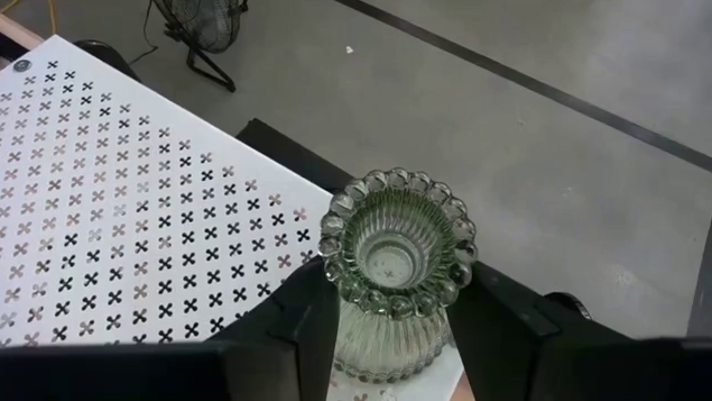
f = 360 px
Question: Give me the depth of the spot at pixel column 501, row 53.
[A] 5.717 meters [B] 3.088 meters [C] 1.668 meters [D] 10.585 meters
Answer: C

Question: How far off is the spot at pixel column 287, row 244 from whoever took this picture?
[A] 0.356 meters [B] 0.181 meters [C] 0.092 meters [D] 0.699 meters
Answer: B

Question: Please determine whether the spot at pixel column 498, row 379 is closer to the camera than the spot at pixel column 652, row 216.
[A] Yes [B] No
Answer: A

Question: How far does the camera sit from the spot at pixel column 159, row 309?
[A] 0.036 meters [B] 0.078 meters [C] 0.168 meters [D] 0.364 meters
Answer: C

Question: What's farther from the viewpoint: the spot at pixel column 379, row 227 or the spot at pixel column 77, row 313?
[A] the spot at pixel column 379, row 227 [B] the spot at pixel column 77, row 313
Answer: B

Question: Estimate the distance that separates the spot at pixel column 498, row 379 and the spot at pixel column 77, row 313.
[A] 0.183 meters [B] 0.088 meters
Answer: A

